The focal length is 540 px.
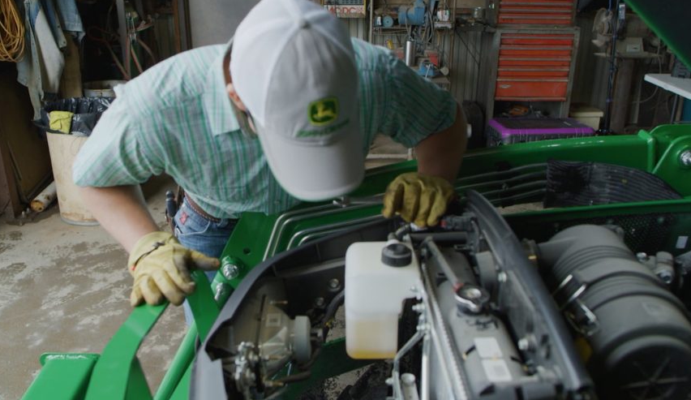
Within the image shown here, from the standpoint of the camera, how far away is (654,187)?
1494 millimetres

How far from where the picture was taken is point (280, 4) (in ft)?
3.24

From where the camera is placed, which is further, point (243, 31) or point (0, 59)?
point (0, 59)

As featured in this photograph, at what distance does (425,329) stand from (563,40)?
3598 millimetres

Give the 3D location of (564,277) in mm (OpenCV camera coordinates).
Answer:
(381, 136, 947)

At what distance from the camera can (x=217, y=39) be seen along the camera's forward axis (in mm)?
3910

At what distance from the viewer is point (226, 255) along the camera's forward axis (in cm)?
132

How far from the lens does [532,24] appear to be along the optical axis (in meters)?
3.94

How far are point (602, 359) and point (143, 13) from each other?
4240 mm

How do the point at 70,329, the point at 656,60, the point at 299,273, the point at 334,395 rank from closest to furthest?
the point at 299,273
the point at 334,395
the point at 70,329
the point at 656,60

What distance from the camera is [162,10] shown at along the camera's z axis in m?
4.39

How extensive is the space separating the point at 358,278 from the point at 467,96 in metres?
4.25

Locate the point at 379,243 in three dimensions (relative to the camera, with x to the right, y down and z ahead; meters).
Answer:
(0.07, 0.09, 1.07)

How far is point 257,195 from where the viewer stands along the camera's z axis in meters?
1.34

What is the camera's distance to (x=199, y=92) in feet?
3.90

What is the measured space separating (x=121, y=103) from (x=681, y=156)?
59.9 inches

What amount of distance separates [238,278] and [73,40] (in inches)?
120

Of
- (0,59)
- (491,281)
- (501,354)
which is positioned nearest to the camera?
(501,354)

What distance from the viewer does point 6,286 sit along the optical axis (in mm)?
2773

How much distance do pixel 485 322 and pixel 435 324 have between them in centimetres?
8

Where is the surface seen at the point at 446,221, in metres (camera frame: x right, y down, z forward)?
(0.20, 0.04, 1.10)

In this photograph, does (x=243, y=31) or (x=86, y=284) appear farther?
(x=86, y=284)
